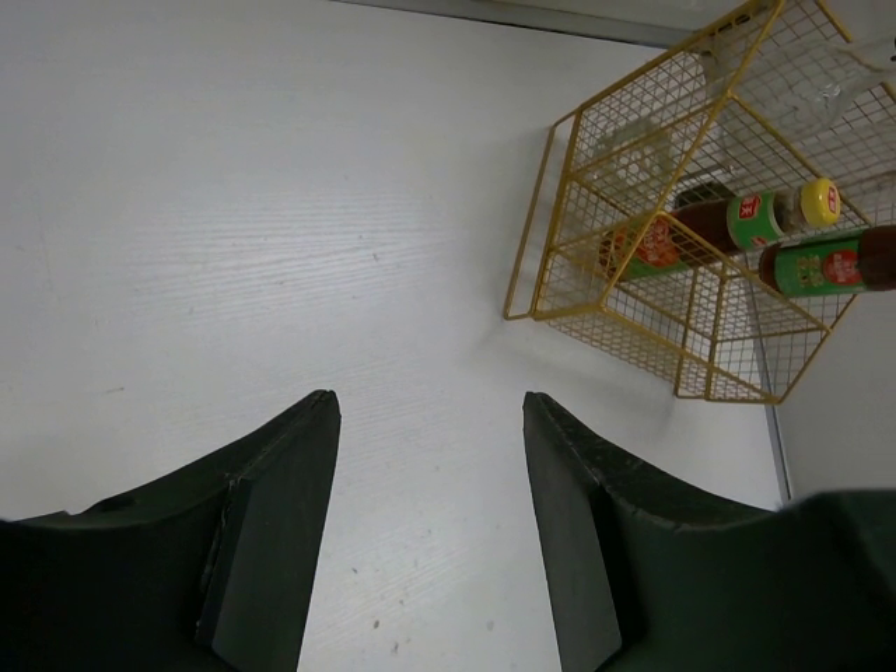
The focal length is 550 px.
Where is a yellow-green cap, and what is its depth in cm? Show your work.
Position in the image: (819, 196)
Edge pixels: (813, 180), (828, 225)
Apparent span = √((828 - 813)² + (225 - 180)²) = 47 px
Actual span ≈ 3.3 cm
Distance from the camera = focal length · actual span / apparent span = 550 · 3.3 / 47 = 38.6 cm
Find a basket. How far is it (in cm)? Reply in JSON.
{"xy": [704, 328], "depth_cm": 64.5}
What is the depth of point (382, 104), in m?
0.452
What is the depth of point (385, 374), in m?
0.437
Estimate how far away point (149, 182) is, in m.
0.358
